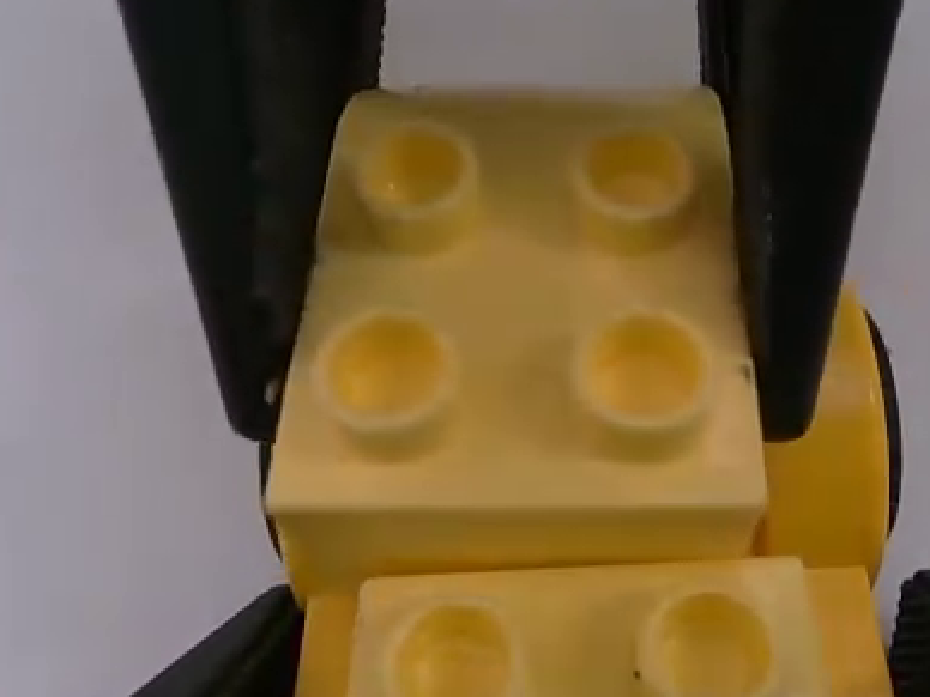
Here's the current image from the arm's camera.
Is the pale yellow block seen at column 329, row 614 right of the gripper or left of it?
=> left
